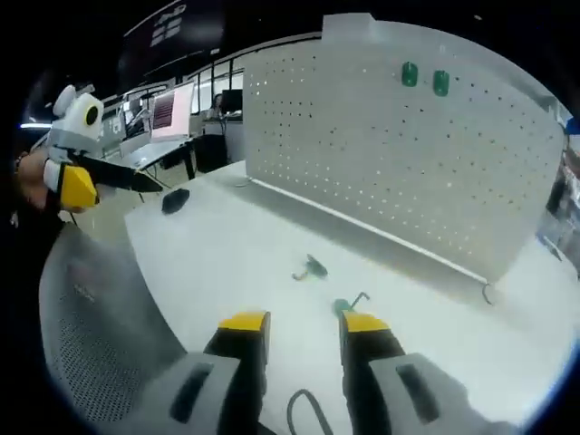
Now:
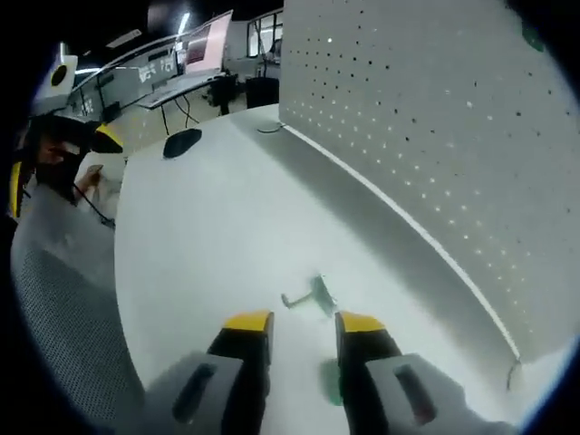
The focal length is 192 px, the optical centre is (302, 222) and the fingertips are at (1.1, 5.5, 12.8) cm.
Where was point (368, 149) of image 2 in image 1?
[325, 187]
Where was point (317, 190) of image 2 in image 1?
[293, 219]
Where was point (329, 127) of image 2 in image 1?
[288, 175]
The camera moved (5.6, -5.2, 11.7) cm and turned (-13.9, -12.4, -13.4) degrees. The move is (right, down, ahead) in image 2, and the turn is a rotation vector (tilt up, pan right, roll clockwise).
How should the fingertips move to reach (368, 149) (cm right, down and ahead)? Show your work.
Same point in image 1: (325, 187)
Lens distortion: too large to triangulate
Depth by eye ≈ 24.4 cm
Right of the camera ≈ 9.2 cm
Down from the camera ≈ -10.2 cm
Offset = (right, down, depth) - fingertips = (9.2, -10.2, 24.4) - (1.1, 5.5, 12.8) = (8.1, -15.7, 11.6) cm
Would the fingertips close on that exact spot? no
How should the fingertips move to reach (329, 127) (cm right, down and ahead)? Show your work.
Same point in image 1: (288, 175)
Lens distortion: too large to triangulate
Depth by eye ≈ 28.3 cm
Right of the camera ≈ 4.4 cm
Down from the camera ≈ -15.5 cm
Offset = (right, down, depth) - fingertips = (4.4, -15.5, 28.3) - (1.1, 5.5, 12.8) = (3.3, -21.0, 15.5) cm
Would the fingertips close on that exact spot? no
